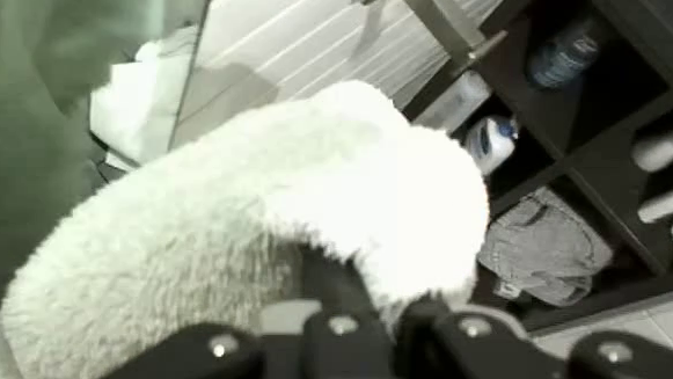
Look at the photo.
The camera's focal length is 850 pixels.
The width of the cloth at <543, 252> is 17.7 centimeters.
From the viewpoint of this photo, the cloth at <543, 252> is 134.1 centimeters away.
